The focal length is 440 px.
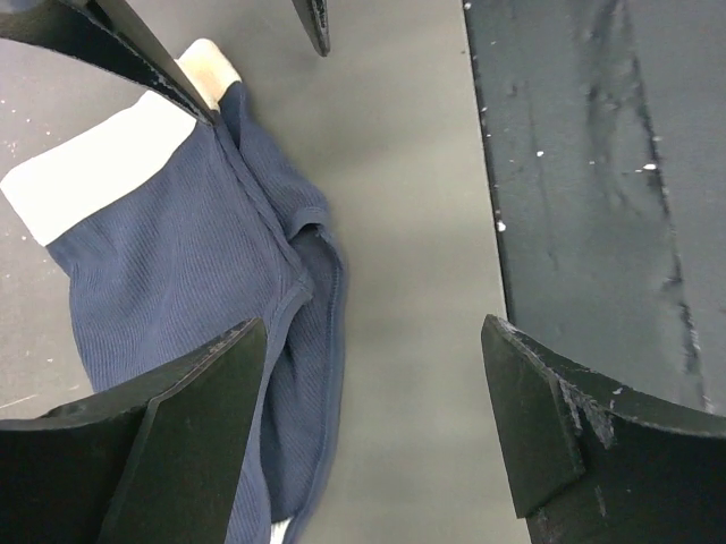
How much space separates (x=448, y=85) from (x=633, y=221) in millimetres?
96

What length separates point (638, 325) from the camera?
163 mm

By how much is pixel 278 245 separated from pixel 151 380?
0.376ft

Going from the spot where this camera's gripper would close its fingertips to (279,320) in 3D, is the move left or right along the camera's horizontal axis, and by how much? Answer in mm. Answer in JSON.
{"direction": "left", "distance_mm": 40}

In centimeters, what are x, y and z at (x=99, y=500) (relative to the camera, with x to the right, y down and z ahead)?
(-3.9, 3.3, 6.3)

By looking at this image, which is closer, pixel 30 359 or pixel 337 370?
pixel 337 370

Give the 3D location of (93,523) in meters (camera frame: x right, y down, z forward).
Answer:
(-0.041, 0.037, 0.065)

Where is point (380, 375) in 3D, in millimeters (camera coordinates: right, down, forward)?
(5, 45, 194)

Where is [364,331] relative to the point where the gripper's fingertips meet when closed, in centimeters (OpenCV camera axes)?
(-0.3, 0.7, 4.9)

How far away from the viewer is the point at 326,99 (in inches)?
8.45

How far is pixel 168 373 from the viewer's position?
9.6 cm

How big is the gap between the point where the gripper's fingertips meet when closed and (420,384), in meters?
0.053

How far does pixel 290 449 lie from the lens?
0.201 meters

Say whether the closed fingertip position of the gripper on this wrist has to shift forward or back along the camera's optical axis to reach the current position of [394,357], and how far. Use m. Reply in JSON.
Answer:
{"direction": "forward", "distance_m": 0.044}

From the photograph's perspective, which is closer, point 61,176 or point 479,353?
point 479,353

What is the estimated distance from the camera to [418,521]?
0.183 metres

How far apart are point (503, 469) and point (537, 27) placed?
18.3 centimetres

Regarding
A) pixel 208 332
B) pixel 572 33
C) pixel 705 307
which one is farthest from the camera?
pixel 208 332

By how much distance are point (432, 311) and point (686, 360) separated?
0.307ft

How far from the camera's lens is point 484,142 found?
189mm

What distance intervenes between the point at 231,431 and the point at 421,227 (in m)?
0.116

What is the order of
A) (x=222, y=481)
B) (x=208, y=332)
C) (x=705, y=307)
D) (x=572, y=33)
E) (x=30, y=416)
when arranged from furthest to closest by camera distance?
(x=30, y=416) > (x=208, y=332) > (x=572, y=33) > (x=705, y=307) > (x=222, y=481)

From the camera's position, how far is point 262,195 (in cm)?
21.1

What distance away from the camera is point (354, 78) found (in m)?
0.211

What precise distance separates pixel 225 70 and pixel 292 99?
38mm

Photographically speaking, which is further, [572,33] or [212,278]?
[212,278]

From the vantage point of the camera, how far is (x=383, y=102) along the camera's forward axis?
0.205 meters
